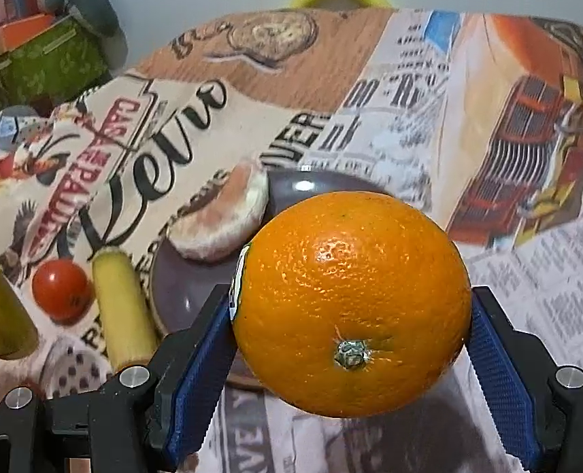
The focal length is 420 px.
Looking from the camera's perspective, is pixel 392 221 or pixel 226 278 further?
pixel 226 278

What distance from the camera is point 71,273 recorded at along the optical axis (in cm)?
30.0

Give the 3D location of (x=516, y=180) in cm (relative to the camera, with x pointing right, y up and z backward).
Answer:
(19.0, 4.5, -31.9)

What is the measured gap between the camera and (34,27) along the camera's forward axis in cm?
119.3

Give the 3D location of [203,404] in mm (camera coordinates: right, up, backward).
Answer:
(-20, -36, -85)

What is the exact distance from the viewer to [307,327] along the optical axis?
91 millimetres

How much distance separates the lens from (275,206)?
0.337 meters

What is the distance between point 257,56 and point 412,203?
0.323 metres

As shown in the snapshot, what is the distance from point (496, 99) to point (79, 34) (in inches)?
62.47

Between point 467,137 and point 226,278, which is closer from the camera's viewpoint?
point 226,278

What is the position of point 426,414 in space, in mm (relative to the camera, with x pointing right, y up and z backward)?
(71, -100, -210)

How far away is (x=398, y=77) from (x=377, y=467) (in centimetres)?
40.5

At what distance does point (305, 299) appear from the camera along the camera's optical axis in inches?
3.59

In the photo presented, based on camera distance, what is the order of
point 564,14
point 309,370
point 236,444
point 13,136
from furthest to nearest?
1. point 564,14
2. point 13,136
3. point 236,444
4. point 309,370

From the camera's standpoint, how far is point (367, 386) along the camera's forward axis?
93mm

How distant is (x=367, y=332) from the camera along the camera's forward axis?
89 millimetres

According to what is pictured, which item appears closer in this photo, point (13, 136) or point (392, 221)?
point (392, 221)

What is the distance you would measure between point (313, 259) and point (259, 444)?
165 mm

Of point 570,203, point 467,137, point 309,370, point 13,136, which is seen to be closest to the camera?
point 309,370

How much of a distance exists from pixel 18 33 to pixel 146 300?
4.650 feet

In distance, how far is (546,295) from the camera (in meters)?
0.237

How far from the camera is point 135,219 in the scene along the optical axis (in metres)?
0.368

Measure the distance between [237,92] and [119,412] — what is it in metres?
0.464
